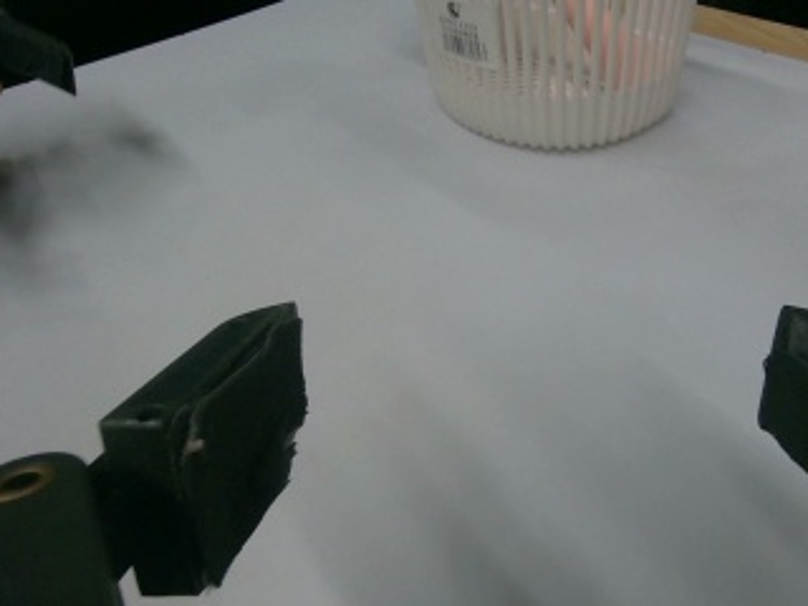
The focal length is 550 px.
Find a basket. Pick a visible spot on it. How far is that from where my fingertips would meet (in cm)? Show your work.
Where the fingertips would meet: at (519, 344), depth ≈ 11.2 cm
Basket: at (559, 64), depth ≈ 24.9 cm
Ahead = object depth - fingertip depth = 24.9 - 11.2 = 13.7 cm
Right of the fingertips ≈ 2.9 cm
Down from the fingertips ≈ -11.7 cm
Distance = √(ahead² + right² + down²) = √(13.7² + 2.9² + (-11.7)²) = 18.2 cm
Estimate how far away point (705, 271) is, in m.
0.222
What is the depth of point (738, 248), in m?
0.229
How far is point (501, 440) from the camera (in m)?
0.180
